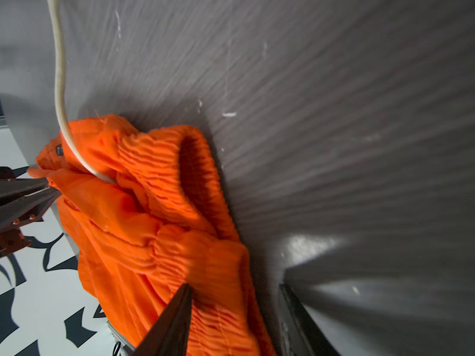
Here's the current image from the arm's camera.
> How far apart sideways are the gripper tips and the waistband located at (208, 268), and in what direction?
0.4 inches to the left
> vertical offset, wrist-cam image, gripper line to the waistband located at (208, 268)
0.5 inches up
